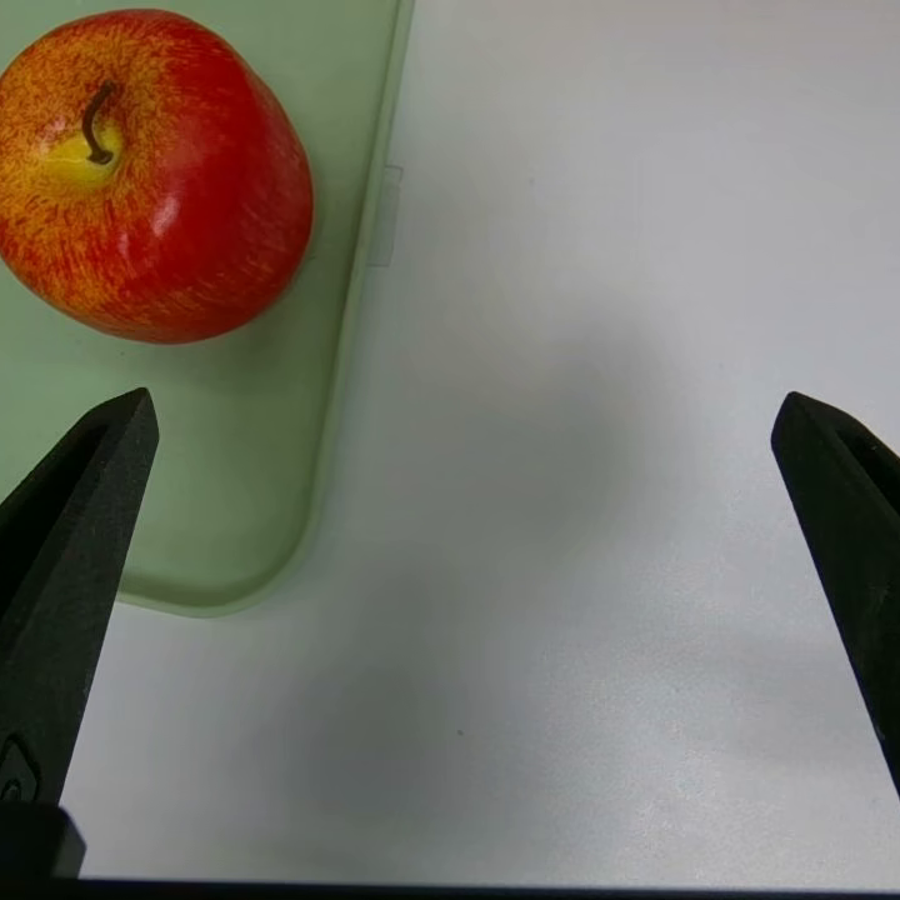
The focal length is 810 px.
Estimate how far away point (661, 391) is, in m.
0.224
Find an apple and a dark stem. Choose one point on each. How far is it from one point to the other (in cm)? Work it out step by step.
Apple: at (143, 179), depth ≈ 17.7 cm
Dark stem: at (99, 158), depth ≈ 19.2 cm
Offset across the image ≈ 1.8 cm
Depth offset = 19.2 − 17.7 = 1.5 cm
Total distance = √(offset across the image² + depth offset²) = √(1.8² + 1.5²) = 2.3 cm
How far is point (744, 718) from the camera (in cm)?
21.2
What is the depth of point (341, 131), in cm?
24.6
